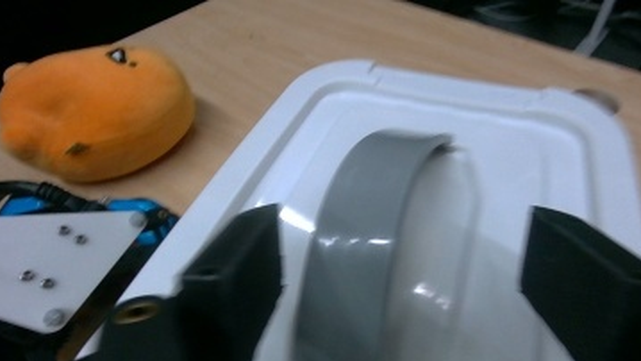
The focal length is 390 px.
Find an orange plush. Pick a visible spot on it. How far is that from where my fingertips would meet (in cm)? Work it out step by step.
Where the fingertips would meet: at (394, 236), depth ≈ 11.2 cm
Orange plush: at (97, 108), depth ≈ 30.6 cm
Ahead = object depth - fingertip depth = 30.6 - 11.2 = 19.4 cm
Right of the fingertips ≈ -22.0 cm
Down from the fingertips ≈ -9.1 cm
Straight-line distance = √(ahead² + right² + down²) = √(19.4² + (-22.0)² + (-9.1)²) = 30.7 cm
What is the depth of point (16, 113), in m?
0.302
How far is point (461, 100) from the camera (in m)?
0.193
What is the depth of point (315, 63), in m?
0.468
